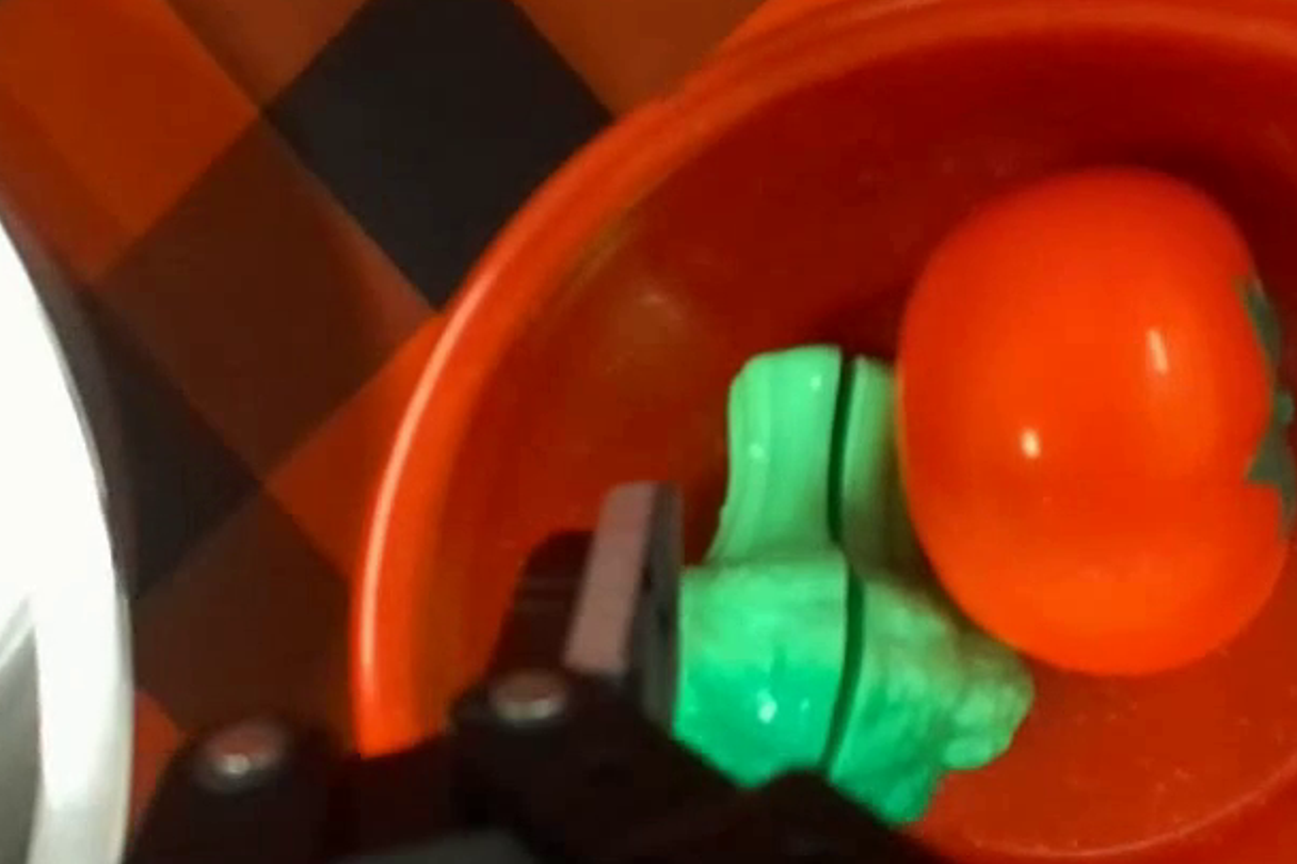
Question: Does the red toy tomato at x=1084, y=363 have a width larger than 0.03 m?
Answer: Yes

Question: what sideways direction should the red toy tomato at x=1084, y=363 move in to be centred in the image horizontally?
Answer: left

